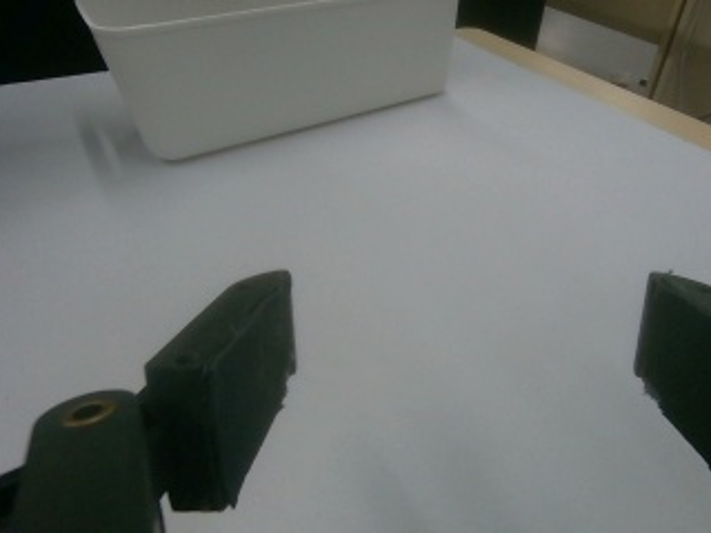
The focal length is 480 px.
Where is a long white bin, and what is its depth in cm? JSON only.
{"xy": [236, 72], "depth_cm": 33.1}
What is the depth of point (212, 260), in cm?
27.5
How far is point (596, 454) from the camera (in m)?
0.198
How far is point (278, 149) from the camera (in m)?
0.367
